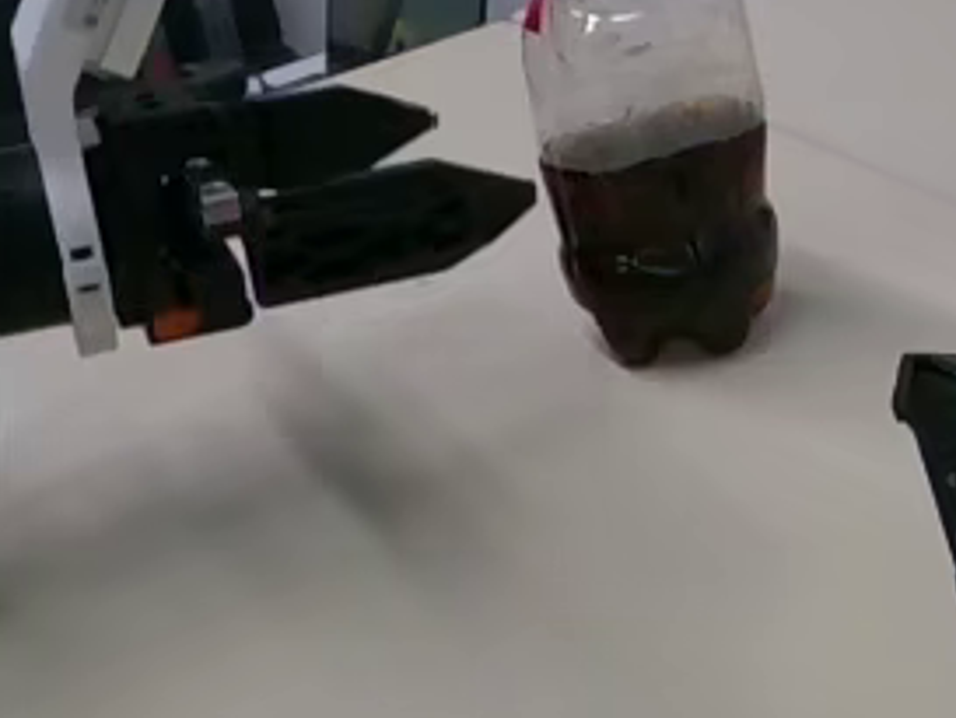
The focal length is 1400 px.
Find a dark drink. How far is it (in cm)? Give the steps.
Pixel: (660, 197)
Endpoints: (563, 251), (773, 217)
Apparent size = √((773 - 563)² + (251 - 217)²) = 213 px
True size ≈ 6.1 cm
Depth = focal length · true size / apparent size = 1400 · 6.1 / 213 = 40.1 cm
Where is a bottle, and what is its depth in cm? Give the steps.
Pixel: (639, 33)
Endpoints: (535, 110), (756, 74)
Apparent size = √((756 - 535)² + (110 - 74)²) = 224 px
True size ≈ 6.2 cm
Depth = focal length · true size / apparent size = 1400 · 6.2 / 224 = 38.8 cm
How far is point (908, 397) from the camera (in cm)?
10.4
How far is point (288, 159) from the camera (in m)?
0.382
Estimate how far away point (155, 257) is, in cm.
35.6
